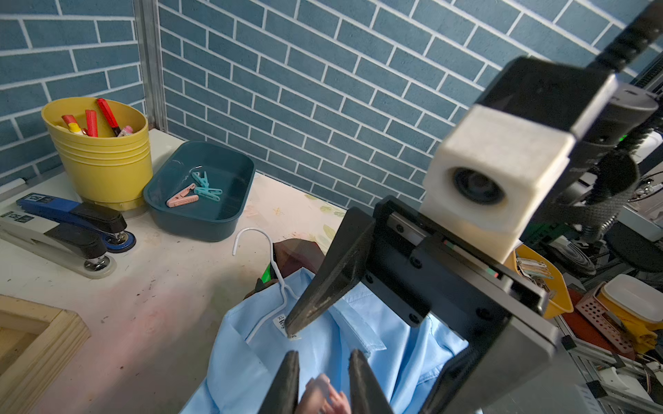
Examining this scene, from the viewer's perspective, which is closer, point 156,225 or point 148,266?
point 148,266

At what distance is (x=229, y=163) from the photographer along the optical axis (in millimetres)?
591

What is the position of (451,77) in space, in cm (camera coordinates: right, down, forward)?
(28.4, -30.3, 52.0)

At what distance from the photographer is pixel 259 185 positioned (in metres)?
0.618

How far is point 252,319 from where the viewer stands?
0.781ft

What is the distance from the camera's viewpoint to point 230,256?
44.0 centimetres

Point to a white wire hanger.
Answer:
[273,265]

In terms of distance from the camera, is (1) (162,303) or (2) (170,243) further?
(2) (170,243)

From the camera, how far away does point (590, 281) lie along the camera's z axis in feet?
4.329

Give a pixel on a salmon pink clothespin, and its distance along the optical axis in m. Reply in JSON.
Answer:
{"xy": [323, 394], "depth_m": 0.080}

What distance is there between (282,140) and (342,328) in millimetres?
536

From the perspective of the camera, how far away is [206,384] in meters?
0.192

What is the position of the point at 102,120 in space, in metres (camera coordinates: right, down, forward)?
(-0.362, -0.156, 0.380)

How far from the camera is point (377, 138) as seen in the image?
62.2cm

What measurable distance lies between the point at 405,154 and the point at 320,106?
25.7 centimetres

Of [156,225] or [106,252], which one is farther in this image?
[156,225]

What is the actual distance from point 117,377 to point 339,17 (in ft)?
2.211

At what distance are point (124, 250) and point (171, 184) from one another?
15.6 centimetres

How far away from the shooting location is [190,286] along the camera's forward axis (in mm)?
377
